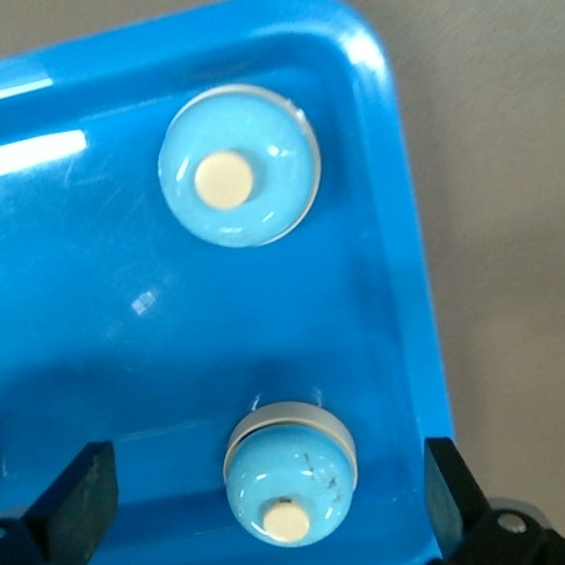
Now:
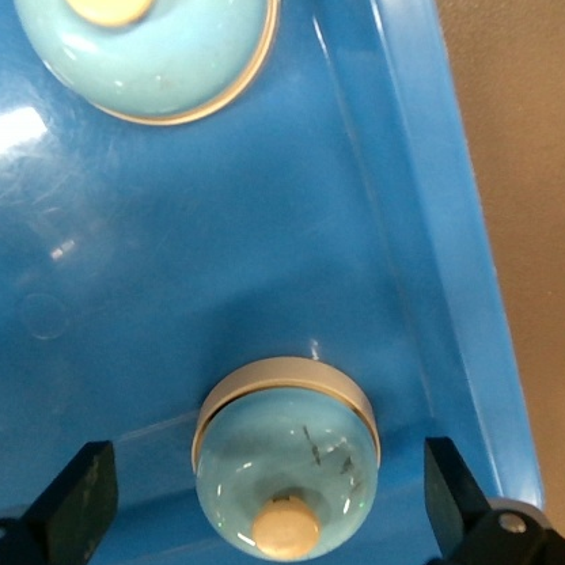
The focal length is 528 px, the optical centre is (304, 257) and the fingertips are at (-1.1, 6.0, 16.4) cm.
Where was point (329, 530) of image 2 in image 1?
[316, 526]
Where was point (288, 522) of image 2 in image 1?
[288, 517]
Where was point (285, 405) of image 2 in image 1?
[294, 437]
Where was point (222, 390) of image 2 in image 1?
[251, 420]
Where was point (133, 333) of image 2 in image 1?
[193, 373]
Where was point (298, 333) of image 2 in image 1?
[308, 384]
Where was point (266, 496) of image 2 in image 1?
[275, 499]
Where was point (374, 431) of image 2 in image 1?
[353, 460]
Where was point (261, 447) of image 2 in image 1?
[274, 464]
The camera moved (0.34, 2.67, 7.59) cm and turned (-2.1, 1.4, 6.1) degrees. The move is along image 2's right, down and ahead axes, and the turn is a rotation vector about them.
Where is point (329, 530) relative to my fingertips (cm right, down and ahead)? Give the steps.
Same point in image 1: (316, 526)
Lens distortion: small
With the camera's turn undone = (316, 526) rotated by (2.1, -1.4, -6.1) degrees = (330, 500)
Disparity in y = 500 - 530 = -30 px
Pixels from centre = 500 - 257 = 243 px
Depth = (focal length · move down - pixels from centre · move ahead) / disparity = (528 · 2.67 - 243 · 7.59) / (-30) = (1409.76 - 1844.37) / (-30) = -434.61 / (-30) = 14.5 cm
Right of the camera = (x - centre x) · depth / focal length = (329 - 304) · 14.5 / 528 = 0.7 cm
Down from the camera = (y - centre y) · depth / focal length = (530 - 257) · 14.5 / 528 = 7.5 cm
From the fingertips = (right, down, depth) - fingertips = (0.7, 7.5, 14.5) - (-1.1, 6.0, 16.4) = (1.8, 1.5, -1.9) cm
Between the fingers? maybe
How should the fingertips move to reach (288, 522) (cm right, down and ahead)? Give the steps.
Same point in image 1: (288, 517)
Lens distortion: small, but the shift is too small to rely on once the turn is undone
Depth ≈ 14.4 cm
Right of the camera = (x - centre x) · depth / focal length = (288 - 304) · 14.4 / 528 = -0.4 cm
Down from the camera = (y - centre y) · depth / focal length = (522 - 257) · 14.4 / 528 = 7.2 cm
From the fingertips = (right, down, depth) - fingertips = (-0.4, 7.2, 14.4) - (-1.1, 6.0, 16.4) = (0.7, 1.2, -2.0) cm
Between the fingers? maybe
